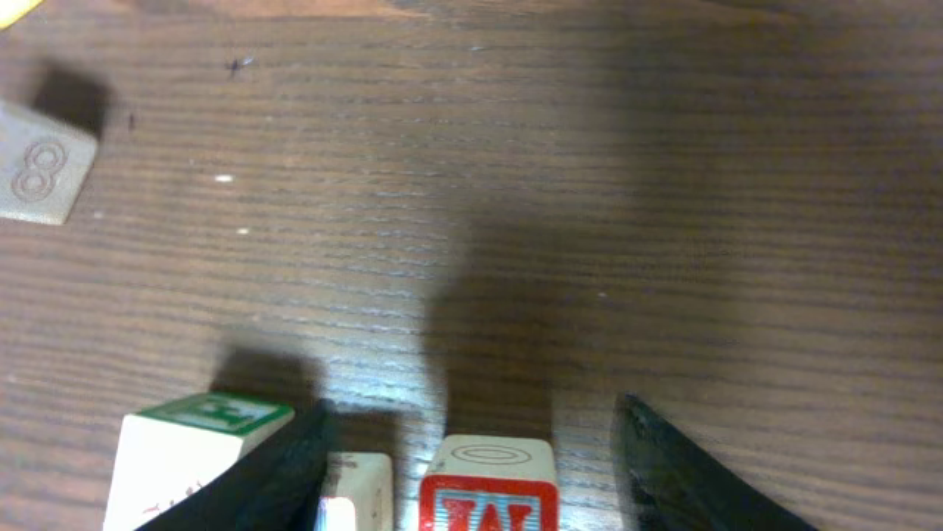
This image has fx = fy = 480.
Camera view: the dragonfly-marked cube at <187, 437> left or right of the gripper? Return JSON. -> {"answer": "left"}
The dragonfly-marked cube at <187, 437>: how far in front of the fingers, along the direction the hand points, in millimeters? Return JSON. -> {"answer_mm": 11}
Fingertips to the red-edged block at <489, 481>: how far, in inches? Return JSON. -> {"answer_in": 0.6}
